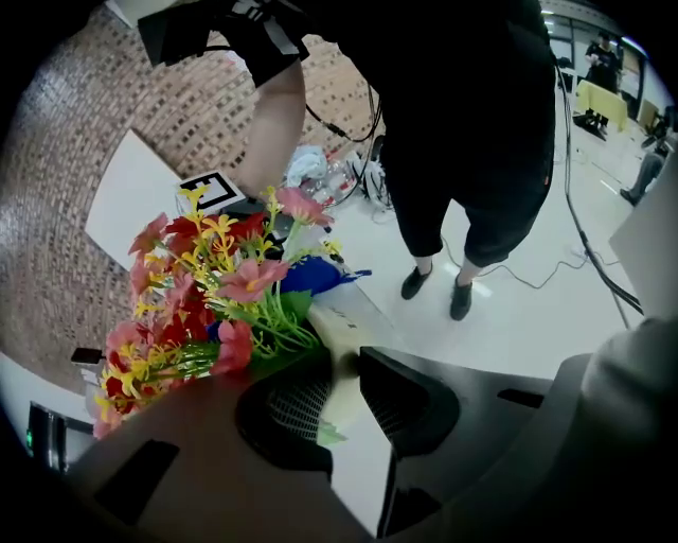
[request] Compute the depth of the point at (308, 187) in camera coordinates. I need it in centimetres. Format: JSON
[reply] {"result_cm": 127.5}
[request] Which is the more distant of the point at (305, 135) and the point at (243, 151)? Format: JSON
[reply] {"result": "point at (305, 135)"}
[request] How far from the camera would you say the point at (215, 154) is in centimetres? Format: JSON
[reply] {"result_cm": 84.7}
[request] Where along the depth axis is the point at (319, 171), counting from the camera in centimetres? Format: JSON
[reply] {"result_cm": 117.0}
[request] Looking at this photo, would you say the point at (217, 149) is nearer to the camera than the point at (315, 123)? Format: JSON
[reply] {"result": true}
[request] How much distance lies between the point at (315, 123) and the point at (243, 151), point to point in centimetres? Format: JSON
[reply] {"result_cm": 66.3}
